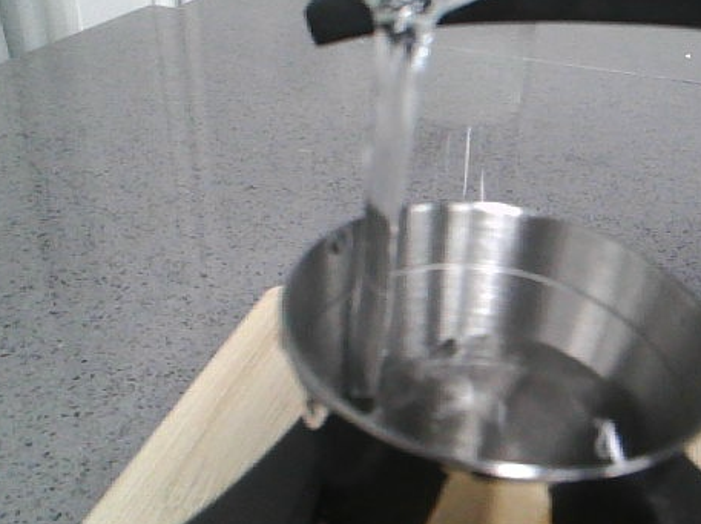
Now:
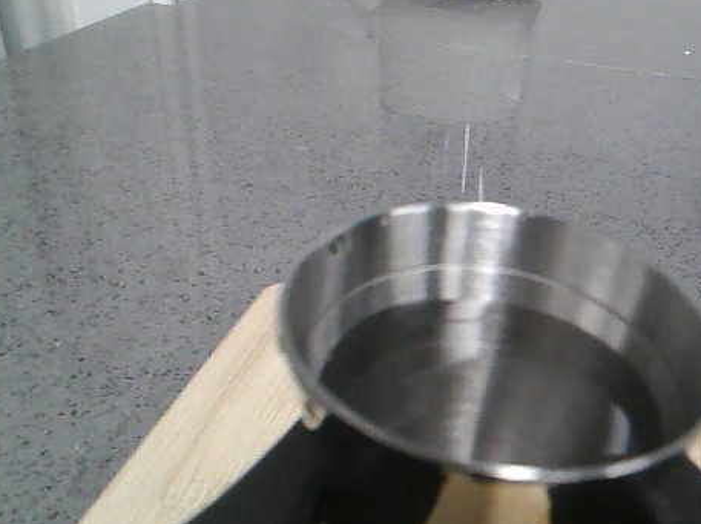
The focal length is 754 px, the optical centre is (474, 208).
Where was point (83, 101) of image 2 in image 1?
[86, 103]
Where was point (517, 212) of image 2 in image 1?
[519, 212]
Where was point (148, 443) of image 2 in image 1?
[150, 444]
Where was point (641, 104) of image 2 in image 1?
[643, 107]
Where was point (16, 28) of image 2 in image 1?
[18, 30]
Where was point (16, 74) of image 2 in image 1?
[18, 76]
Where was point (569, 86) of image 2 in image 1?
[571, 89]
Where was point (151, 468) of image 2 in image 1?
[154, 469]
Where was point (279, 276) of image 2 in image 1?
[282, 278]
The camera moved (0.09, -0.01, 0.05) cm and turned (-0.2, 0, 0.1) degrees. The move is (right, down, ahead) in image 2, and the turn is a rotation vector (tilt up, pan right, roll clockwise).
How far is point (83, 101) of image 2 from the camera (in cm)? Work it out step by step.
In image 1: (86, 103)
Lens distortion: small
Corrected for the turn = (86, 103) rotated by (0.2, 0, -0.1) degrees = (86, 101)
Shift in x = 86 - 83 = 3 px, too small to triangulate
Depth ≈ 53.3 cm
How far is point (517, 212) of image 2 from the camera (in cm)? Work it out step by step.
In image 1: (519, 212)
Lens distortion: small
Corrected for the turn = (519, 212) rotated by (0.2, 0, -0.1) degrees = (519, 209)
Shift in y = 209 - 212 = -3 px, too small to triangulate
Depth ≈ 11.1 cm
